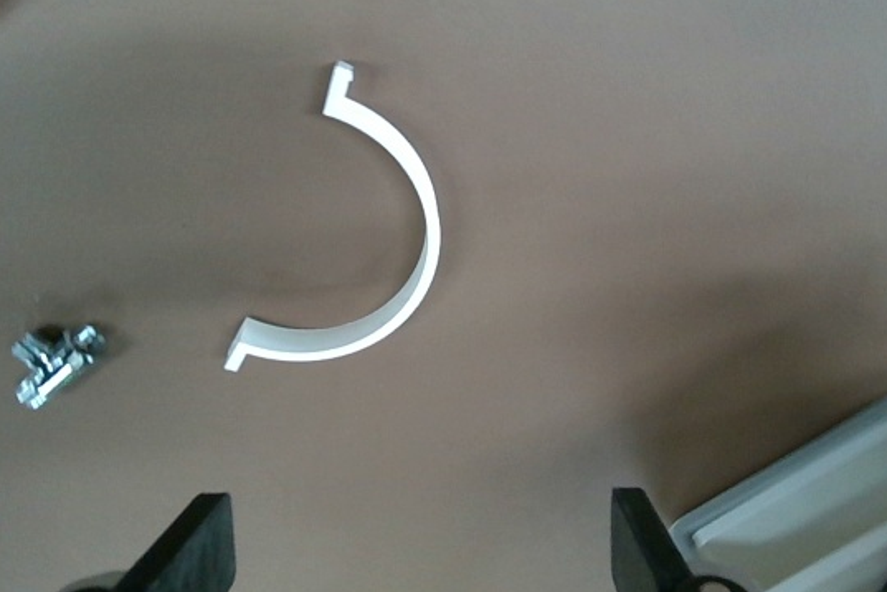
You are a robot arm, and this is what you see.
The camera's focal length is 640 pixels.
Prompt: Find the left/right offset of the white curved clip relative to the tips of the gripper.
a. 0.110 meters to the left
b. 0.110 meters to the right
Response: a

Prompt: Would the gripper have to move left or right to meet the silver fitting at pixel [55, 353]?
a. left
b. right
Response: a

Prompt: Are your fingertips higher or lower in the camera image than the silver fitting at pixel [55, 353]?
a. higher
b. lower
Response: b

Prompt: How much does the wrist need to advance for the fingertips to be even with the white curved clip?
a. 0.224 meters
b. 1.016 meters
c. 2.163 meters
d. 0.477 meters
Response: a

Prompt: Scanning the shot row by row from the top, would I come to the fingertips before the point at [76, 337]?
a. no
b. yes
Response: a

